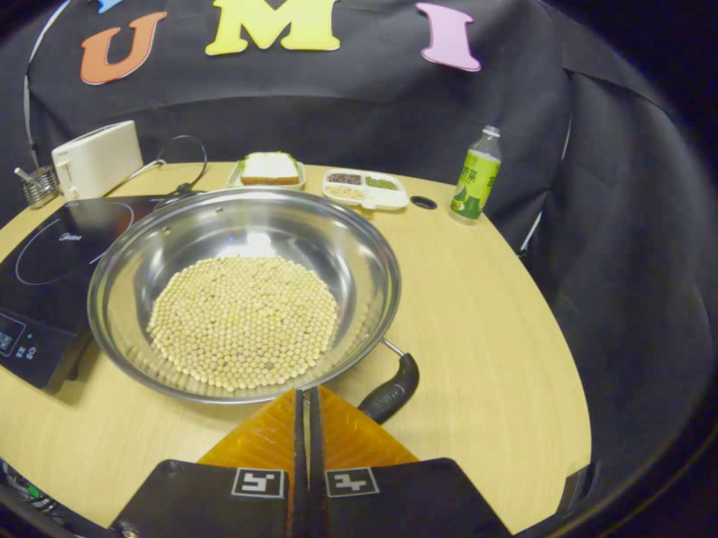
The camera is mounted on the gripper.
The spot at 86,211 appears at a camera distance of 282 mm.
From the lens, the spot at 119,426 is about 138 mm away.
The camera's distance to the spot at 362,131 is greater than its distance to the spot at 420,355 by 449 mm.
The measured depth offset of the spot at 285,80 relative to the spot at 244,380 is 396 mm.
